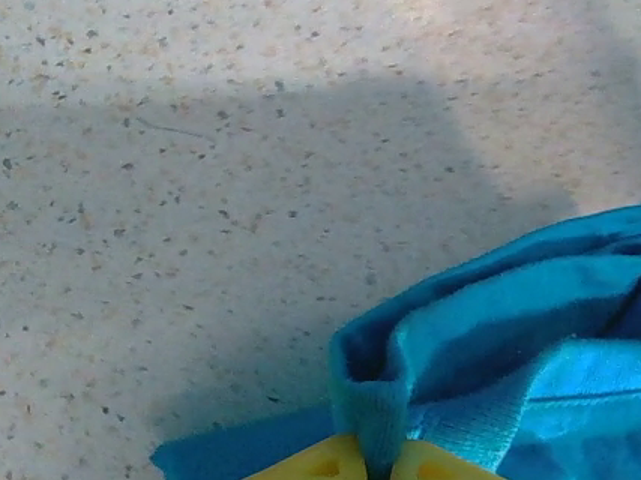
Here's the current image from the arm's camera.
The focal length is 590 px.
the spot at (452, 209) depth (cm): 24.6
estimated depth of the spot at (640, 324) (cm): 13.5
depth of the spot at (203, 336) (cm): 20.3
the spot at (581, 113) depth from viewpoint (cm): 28.3
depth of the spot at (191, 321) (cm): 20.2
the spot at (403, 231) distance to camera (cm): 23.6
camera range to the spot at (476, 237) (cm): 24.6
